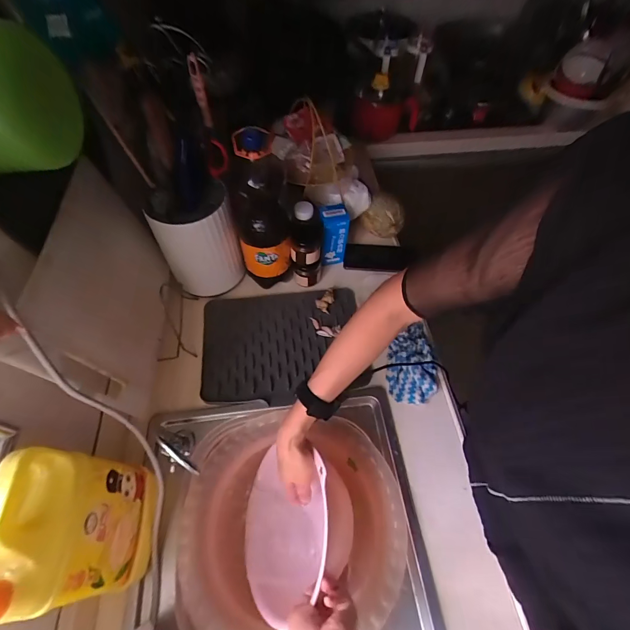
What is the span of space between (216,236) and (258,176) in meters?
0.152

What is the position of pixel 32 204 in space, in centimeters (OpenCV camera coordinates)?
(-35.0, -13.7, 41.7)

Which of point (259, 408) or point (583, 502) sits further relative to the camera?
point (259, 408)

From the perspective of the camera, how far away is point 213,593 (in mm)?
474

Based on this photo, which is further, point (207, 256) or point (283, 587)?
point (207, 256)

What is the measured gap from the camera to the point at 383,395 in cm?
62.5

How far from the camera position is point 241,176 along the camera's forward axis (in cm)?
51.2

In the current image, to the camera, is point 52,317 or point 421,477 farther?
point 421,477

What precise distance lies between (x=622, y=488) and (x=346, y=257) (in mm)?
703

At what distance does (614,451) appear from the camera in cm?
19.4

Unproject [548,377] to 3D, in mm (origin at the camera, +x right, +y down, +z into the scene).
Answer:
(166, 44, 240)

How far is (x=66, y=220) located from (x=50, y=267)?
75mm

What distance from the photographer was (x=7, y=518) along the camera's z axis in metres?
0.315

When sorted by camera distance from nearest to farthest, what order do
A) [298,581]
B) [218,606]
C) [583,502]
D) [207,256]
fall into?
[583,502] → [218,606] → [298,581] → [207,256]

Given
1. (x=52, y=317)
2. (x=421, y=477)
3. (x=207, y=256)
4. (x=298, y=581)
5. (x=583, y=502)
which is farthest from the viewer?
(x=207, y=256)

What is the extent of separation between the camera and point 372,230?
0.797 m

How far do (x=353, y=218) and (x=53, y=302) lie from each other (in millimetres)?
598

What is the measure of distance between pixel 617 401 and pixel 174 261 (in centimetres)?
67.4

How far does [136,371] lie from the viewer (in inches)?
21.35

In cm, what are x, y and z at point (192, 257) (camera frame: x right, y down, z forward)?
(-24.0, -11.2, 66.0)

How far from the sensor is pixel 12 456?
0.335 m

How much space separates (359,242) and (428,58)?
658mm

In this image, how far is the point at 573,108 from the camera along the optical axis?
3.381 feet
